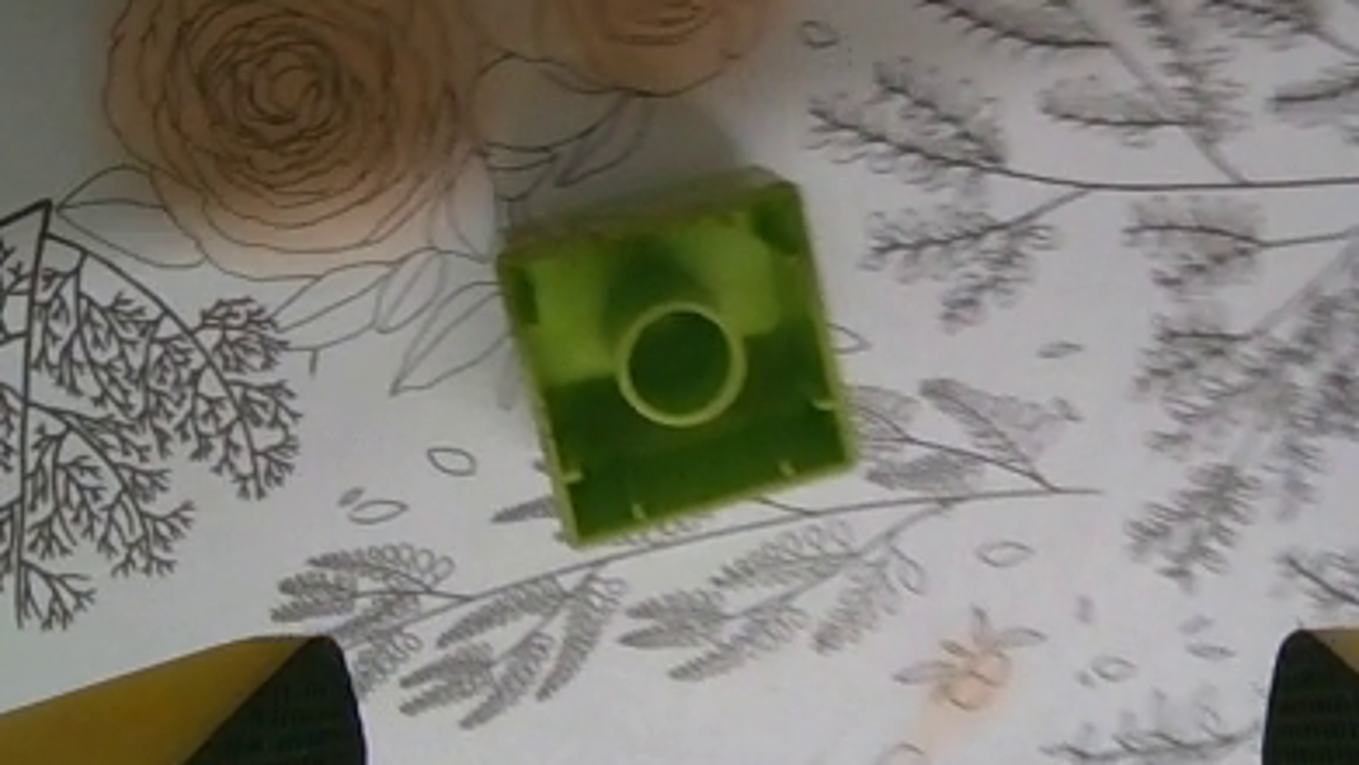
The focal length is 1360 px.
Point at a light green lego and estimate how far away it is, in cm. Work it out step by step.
Position in the image: (672, 356)
Edges: (643, 213), (715, 503)
Apparent size = √((715 - 643)² + (503 - 213)²) = 299 px
Actual size ≈ 3.2 cm
Distance from the camera = focal length × actual size / apparent size = 1360 × 3.2 / 299 = 14.6 cm
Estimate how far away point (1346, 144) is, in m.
0.177
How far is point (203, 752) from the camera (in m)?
0.072
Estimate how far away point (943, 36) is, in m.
0.164
